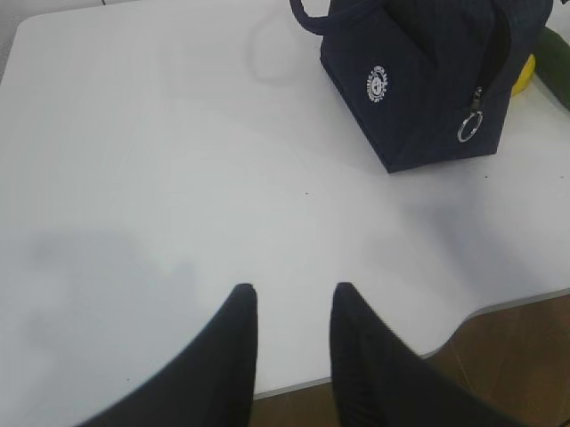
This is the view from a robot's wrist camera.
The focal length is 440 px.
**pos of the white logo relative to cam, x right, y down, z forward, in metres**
(0.095, -0.118, 0.453)

